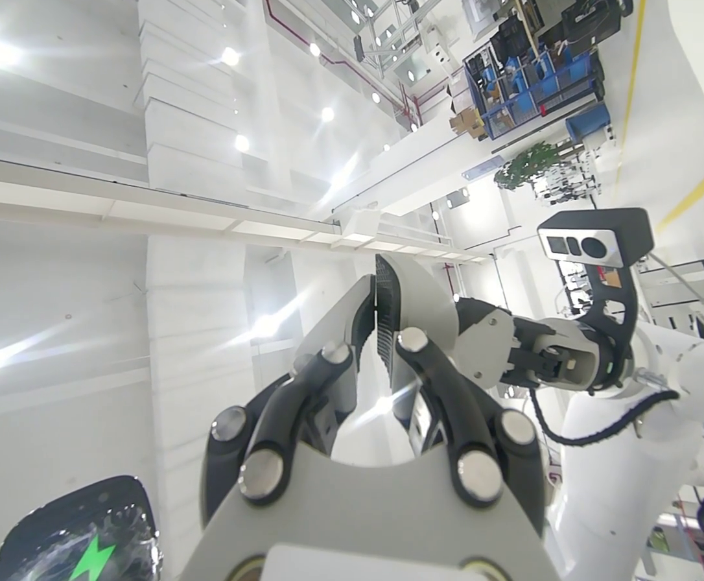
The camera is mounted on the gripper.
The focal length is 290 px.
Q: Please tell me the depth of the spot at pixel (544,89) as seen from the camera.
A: 3.84 m.
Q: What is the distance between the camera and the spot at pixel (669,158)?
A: 2.45 m.
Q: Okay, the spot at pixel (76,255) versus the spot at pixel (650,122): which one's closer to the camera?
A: The spot at pixel (650,122).
